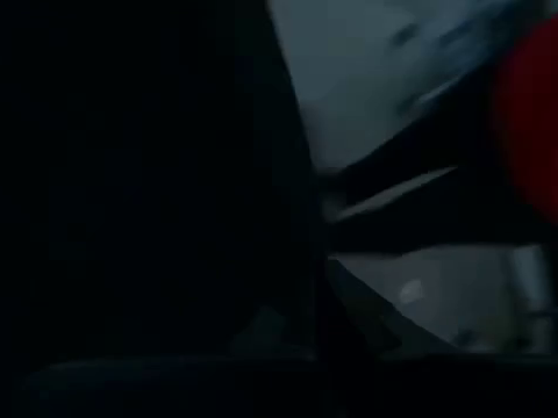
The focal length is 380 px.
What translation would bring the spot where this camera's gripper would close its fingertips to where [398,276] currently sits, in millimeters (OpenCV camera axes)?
(459, 249, 1357)

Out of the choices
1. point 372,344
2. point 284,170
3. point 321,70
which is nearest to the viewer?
point 372,344

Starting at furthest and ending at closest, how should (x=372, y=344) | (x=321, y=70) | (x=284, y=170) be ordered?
(x=321, y=70), (x=284, y=170), (x=372, y=344)

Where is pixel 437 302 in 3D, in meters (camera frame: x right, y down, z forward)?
(0.667, 0.392, 1.542)

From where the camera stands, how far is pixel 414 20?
173.9 centimetres

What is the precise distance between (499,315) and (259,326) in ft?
6.595

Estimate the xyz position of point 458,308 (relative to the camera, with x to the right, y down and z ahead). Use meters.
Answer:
(0.784, 0.432, 1.595)

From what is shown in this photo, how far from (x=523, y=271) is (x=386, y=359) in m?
2.164

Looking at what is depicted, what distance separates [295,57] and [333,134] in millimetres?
307

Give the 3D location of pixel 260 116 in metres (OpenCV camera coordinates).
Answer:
(-0.015, -0.079, 0.325)

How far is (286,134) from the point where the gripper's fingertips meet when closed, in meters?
0.239

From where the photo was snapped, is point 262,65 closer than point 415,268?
Yes

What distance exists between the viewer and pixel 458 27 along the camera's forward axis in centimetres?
169.1

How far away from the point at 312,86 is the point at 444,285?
997 mm

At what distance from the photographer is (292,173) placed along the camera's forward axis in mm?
328

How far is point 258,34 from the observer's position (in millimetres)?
341

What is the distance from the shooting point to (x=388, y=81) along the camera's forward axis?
5.165 feet

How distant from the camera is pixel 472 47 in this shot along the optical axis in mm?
1661

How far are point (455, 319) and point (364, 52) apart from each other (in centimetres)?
119.2

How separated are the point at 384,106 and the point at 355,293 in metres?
1.578

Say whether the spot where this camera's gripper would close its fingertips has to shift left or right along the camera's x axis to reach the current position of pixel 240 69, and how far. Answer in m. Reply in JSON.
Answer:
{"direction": "left", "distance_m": 0.047}

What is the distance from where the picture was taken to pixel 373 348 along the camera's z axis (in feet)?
0.200

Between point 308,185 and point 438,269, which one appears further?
point 438,269

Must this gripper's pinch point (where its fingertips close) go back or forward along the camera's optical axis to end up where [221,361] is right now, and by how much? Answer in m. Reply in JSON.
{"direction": "back", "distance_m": 0.073}

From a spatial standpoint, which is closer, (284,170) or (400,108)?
(284,170)

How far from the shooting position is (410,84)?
1643 millimetres

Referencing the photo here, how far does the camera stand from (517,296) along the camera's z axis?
5.934 feet
